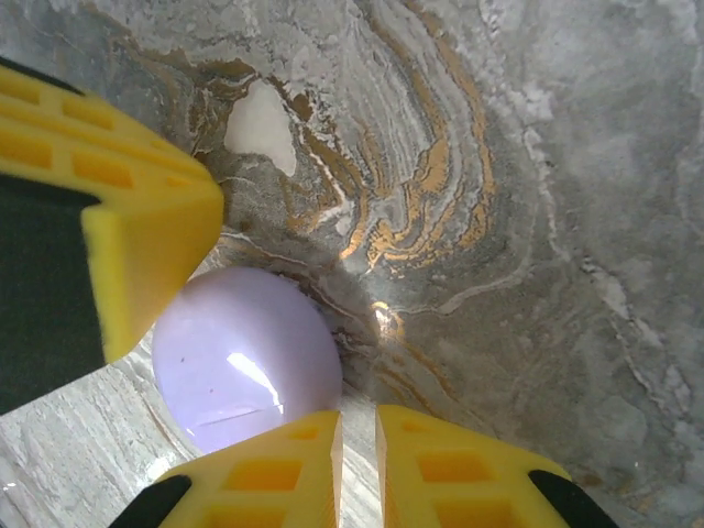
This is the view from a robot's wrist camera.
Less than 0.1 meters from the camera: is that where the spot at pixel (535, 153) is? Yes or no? Yes.
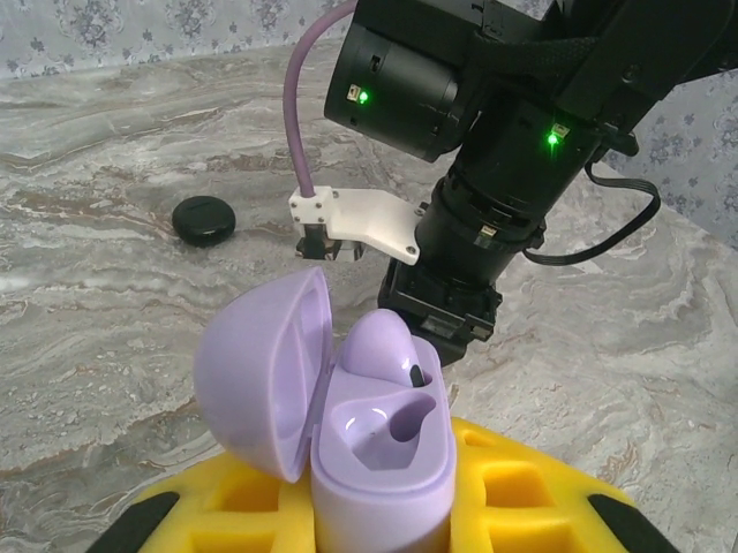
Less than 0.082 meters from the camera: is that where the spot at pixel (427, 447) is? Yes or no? Yes.
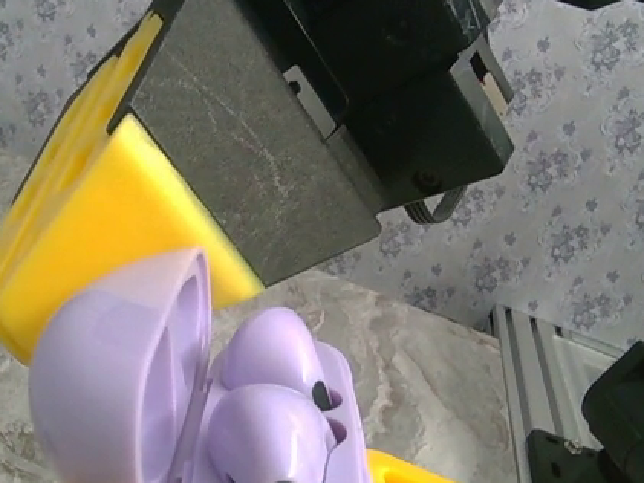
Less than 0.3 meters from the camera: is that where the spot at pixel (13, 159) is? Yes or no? No.
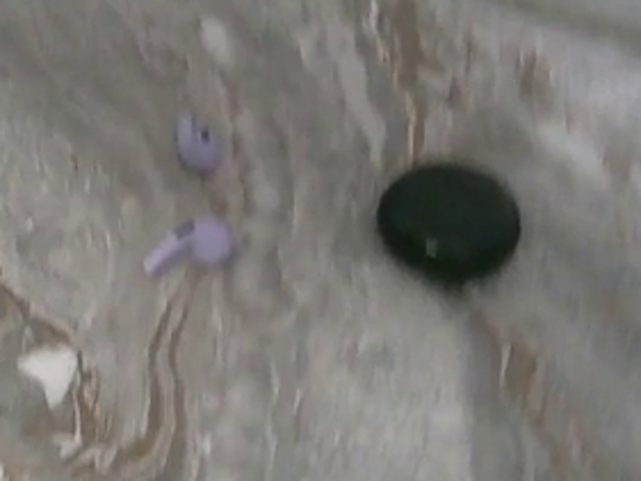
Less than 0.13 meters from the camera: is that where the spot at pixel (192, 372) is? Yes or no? No.
